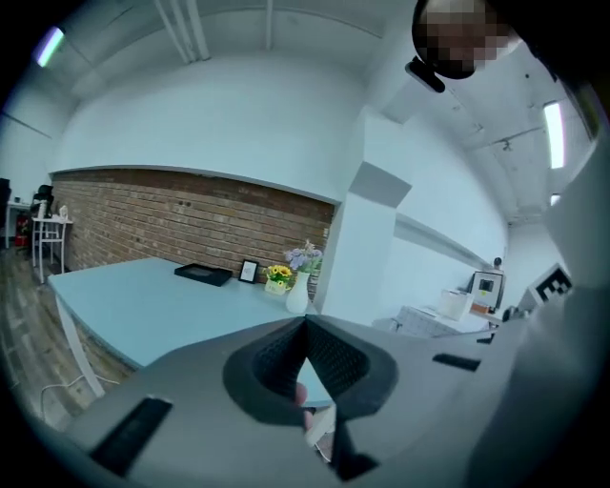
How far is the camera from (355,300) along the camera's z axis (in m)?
0.906

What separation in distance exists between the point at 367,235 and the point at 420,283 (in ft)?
3.467

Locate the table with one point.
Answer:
(143, 304)

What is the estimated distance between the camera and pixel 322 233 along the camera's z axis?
3.504ft

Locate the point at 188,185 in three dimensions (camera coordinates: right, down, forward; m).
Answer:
(-0.876, -0.447, 0.872)

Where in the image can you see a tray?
[203,274]

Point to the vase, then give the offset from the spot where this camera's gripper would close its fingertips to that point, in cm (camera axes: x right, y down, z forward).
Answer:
[298,295], offset (-3.5, 19.1, 55.1)

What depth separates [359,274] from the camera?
90.8cm

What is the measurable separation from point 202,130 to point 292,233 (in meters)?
1.029

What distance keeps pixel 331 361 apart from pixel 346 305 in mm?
924

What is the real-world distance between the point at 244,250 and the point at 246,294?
33.6 centimetres

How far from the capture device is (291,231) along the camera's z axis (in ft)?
3.367

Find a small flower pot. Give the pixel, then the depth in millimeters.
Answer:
(278, 277), 835 millimeters

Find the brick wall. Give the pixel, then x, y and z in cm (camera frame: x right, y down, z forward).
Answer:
(172, 214), at (-100.1, -22.4, 85.5)

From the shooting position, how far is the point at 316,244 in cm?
106.3

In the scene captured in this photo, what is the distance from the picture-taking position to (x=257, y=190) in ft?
3.192

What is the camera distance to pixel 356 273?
0.905 m

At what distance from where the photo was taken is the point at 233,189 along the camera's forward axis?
940 mm

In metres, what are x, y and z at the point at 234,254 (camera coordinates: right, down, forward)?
(-0.489, 0.074, 0.958)

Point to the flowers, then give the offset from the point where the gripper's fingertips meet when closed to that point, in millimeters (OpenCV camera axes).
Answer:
[305,257], offset (-4, 6, 528)

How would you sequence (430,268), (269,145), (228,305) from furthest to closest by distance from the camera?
(430,268), (269,145), (228,305)

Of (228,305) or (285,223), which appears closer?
(228,305)
